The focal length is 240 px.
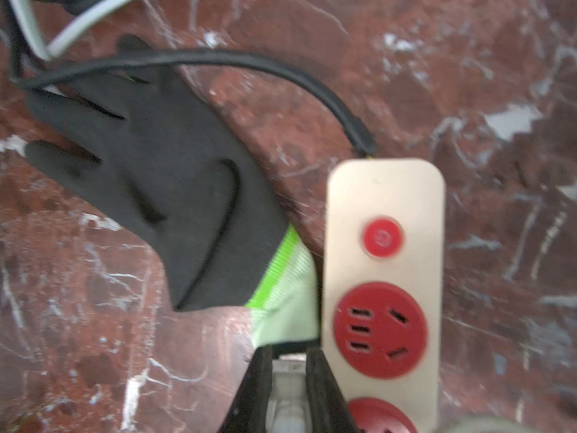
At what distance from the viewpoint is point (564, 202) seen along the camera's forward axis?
0.111 m

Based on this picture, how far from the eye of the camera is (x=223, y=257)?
0.136 metres

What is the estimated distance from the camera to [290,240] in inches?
5.01

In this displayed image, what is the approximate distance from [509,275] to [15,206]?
0.340 meters

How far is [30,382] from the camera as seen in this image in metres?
0.188

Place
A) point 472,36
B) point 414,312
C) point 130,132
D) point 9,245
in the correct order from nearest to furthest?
point 414,312 < point 472,36 < point 130,132 < point 9,245

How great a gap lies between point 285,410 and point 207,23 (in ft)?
0.646

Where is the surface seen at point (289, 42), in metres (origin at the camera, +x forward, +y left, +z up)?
(0.145, -0.001, 0.096)

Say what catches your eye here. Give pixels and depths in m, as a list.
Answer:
- white plug (287, 379): 0.075 m

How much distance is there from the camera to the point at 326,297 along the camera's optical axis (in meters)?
0.106

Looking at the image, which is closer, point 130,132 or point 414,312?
point 414,312

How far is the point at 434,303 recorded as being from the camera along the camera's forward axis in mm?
96

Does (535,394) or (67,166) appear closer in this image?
(535,394)

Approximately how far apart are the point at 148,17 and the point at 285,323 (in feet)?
0.690

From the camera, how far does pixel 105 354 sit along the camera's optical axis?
0.171 meters

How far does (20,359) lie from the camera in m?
0.191

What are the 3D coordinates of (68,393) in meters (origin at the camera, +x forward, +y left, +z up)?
(0.178, 0.163, -0.123)

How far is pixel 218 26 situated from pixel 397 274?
172mm
